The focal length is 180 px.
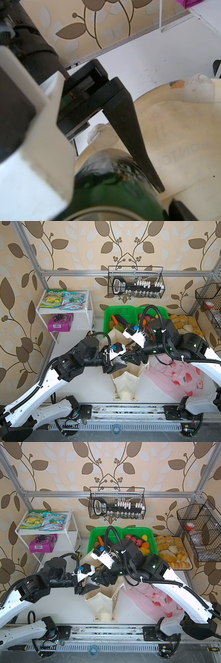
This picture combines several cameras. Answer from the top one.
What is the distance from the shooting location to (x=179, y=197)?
418 millimetres

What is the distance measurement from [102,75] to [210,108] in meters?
0.194

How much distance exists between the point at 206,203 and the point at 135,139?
0.381m

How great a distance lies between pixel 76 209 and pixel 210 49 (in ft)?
2.155

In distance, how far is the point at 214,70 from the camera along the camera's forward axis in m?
0.533

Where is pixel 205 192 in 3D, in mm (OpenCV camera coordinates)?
(214, 174, 411)

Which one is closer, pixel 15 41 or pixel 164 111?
pixel 15 41

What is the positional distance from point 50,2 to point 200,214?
67.0 cm

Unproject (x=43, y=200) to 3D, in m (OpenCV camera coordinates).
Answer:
(-0.016, 0.021, 0.043)

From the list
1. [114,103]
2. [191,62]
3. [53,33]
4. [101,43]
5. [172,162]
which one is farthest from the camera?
[101,43]

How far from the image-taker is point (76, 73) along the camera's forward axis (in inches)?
4.76

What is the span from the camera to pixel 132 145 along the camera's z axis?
4.92 inches

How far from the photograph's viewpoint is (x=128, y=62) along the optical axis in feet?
2.086

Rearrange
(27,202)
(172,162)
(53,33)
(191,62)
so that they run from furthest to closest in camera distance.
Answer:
(53,33) > (191,62) > (172,162) > (27,202)

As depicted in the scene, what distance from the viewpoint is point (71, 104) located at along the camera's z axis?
0.123 meters

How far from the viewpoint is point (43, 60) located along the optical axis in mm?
134

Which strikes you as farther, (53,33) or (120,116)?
(53,33)

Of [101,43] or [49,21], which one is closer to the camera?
[49,21]

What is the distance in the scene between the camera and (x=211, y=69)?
1.818 feet

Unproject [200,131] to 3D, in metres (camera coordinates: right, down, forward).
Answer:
(0.148, 0.033, 0.301)

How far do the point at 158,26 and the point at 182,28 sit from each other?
3.46 inches

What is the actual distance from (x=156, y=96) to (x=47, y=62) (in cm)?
17.1

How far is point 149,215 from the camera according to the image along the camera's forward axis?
0.071 metres
